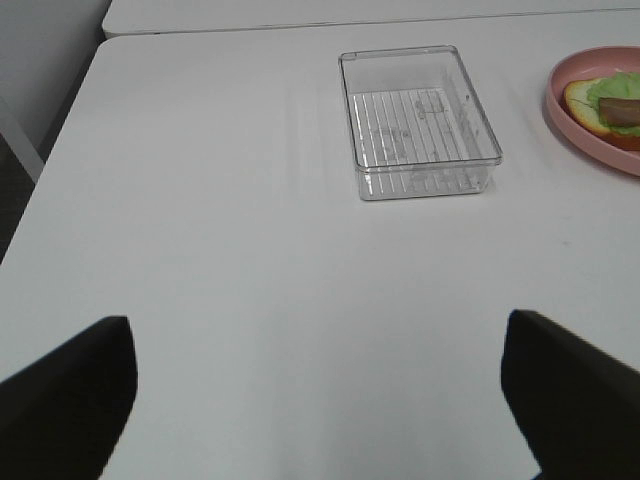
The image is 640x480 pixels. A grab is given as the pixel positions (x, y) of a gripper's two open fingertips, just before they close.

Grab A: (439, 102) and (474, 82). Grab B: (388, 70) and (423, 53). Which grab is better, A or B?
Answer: A

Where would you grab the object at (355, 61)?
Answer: [[442, 114], [488, 112]]

